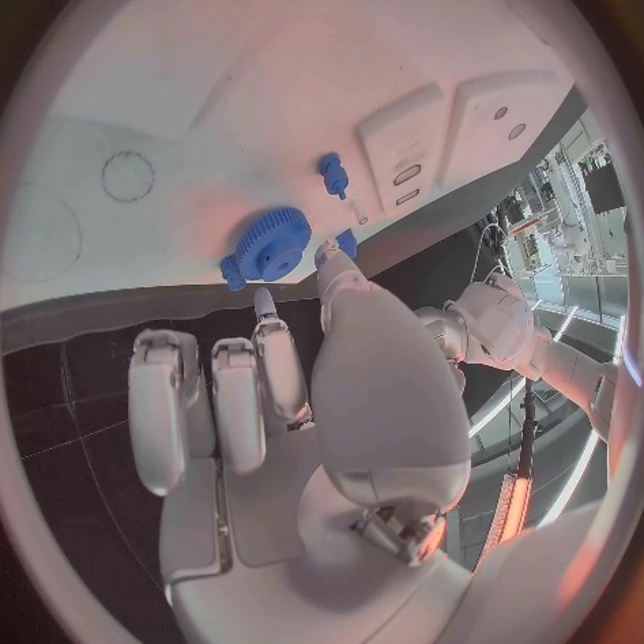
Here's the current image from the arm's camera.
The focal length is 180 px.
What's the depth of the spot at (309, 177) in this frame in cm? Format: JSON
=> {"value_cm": 10.1}
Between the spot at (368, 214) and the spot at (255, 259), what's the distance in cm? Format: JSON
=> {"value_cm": 12.4}
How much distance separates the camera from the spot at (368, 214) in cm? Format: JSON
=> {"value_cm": 17.9}
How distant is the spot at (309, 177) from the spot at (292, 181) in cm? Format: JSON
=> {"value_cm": 1.2}
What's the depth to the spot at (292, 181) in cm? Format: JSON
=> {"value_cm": 9.8}
